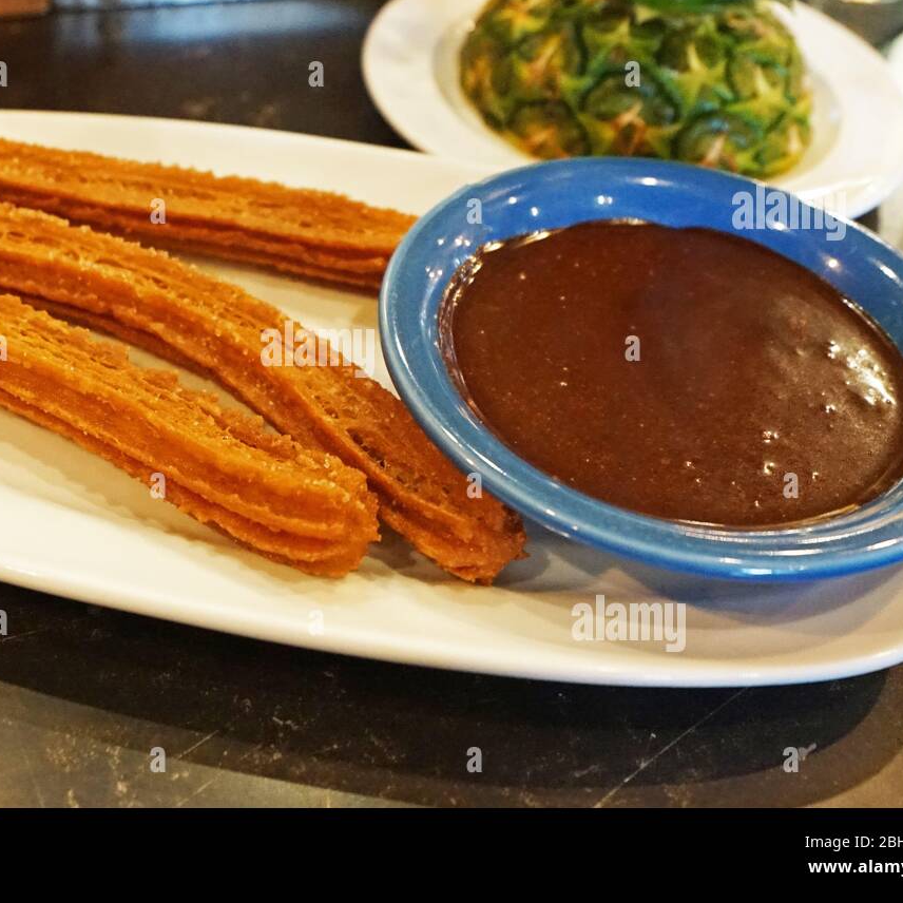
distance from camera to the pineapple skin?
[1] 42.2cm [2] 85.9cm
Answer: 1
Tell me if the white round plate at (460, 131) is beyond 60cm from the camera.
[1] Yes [2] No
Answer: 2
Need to know the nearer one: pixel (656, 94) or pixel (565, 400).
[1] pixel (656, 94) [2] pixel (565, 400)
Answer: 2
Check if pixel (885, 129) is closer to camera than pixel (314, 218).
[1] Yes [2] No
Answer: 2
